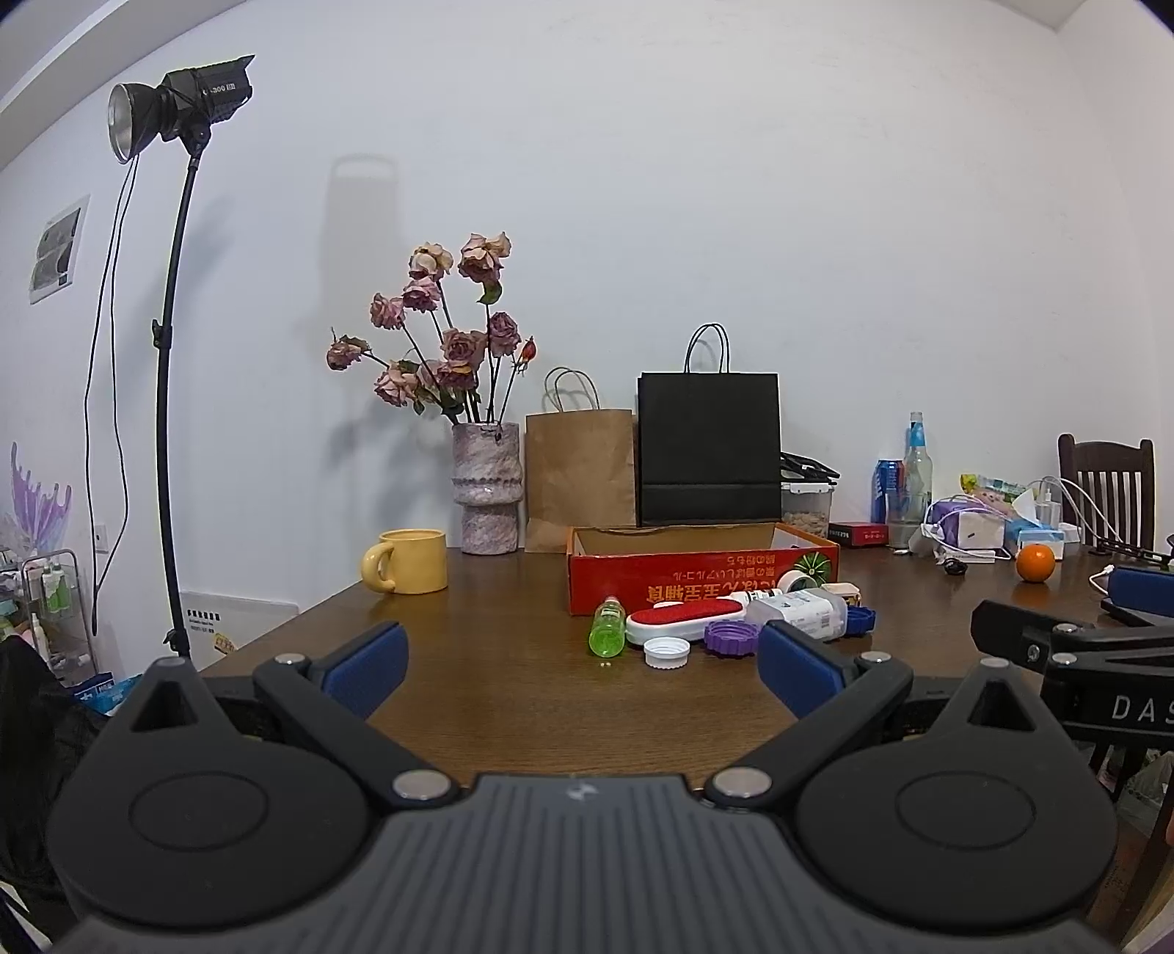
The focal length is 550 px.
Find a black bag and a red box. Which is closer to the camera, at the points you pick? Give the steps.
Black bag: pixel (706, 439), depth: about 95.6 cm
Red box: pixel (637, 564), depth: about 60.3 cm
Comparison: 60.3 < 95.6
Answer: red box
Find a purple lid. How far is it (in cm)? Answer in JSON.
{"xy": [727, 637], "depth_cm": 47.2}
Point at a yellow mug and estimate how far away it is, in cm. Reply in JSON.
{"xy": [409, 561], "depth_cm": 70.5}
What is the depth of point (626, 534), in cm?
83.4
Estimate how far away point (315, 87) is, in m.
1.06
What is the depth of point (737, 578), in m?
0.61
